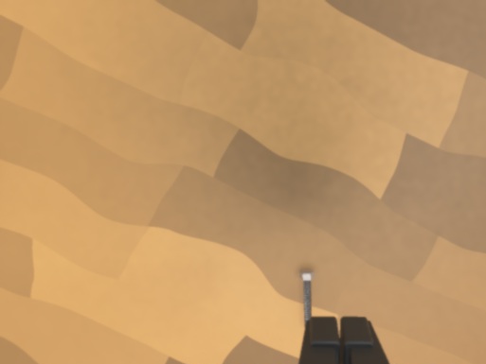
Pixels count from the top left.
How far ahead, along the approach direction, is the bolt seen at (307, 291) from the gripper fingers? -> 3.5 in
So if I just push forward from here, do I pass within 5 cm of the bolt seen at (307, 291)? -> Yes
